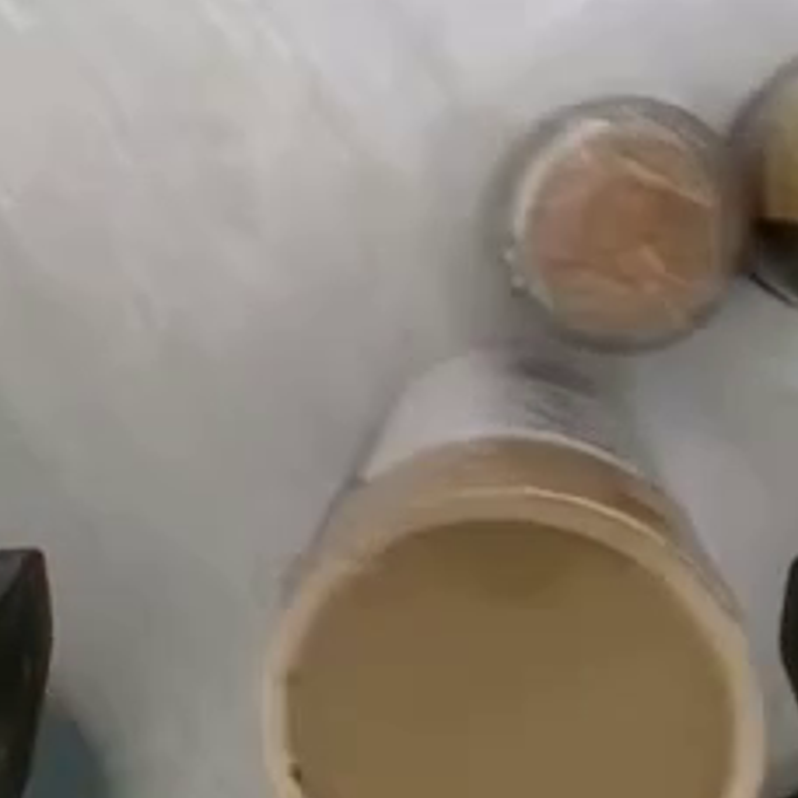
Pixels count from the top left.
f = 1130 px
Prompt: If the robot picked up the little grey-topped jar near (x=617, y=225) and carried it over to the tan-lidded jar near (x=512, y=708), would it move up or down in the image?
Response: down

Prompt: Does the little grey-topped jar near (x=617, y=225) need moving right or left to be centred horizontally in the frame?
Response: left

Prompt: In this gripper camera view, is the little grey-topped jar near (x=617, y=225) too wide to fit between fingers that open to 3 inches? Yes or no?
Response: no

